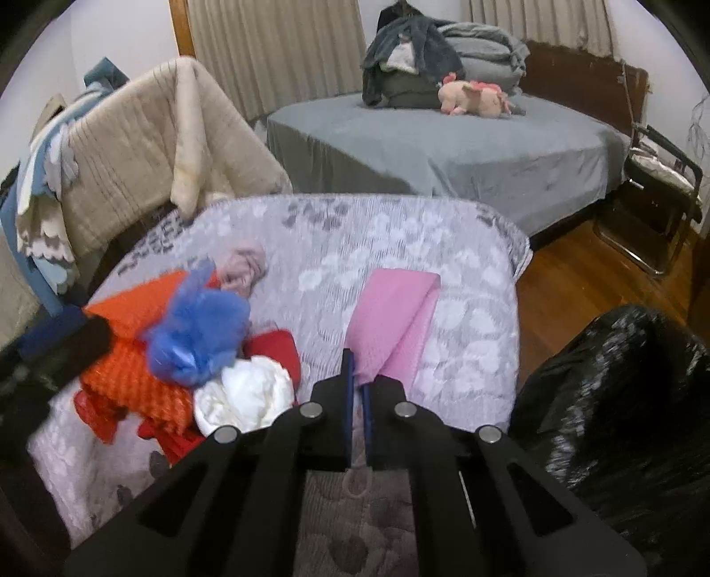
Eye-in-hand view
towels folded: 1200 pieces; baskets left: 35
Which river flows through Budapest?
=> the Danube
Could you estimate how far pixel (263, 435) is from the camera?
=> 7.1 centimeters
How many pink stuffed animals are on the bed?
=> There is one pink stuffed animal.
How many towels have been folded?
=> 1200 pieces
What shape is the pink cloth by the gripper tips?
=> roughly rectangular, folded strip
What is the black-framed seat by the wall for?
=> sitting on
